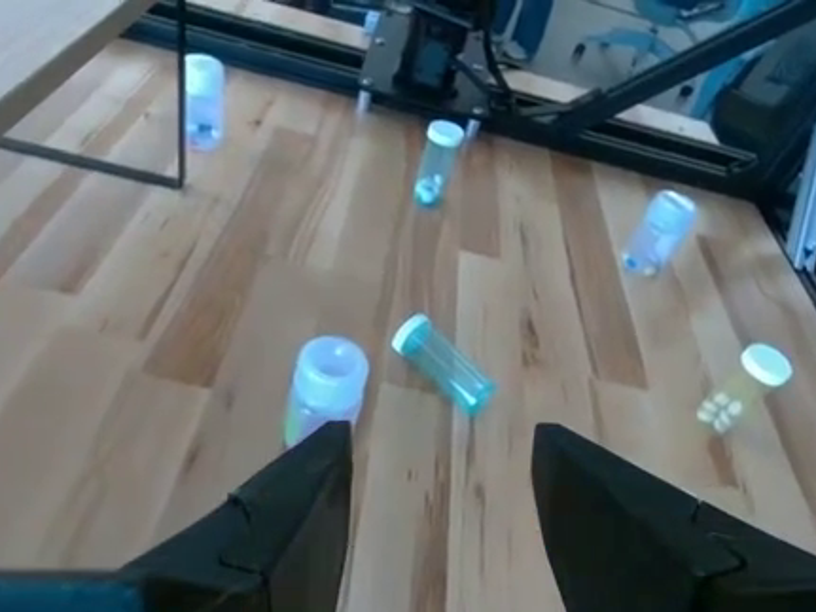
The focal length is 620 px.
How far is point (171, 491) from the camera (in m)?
0.282
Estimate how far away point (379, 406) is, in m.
0.343
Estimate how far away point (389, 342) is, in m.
0.379
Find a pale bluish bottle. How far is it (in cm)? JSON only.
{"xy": [421, 343], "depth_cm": 35.9}
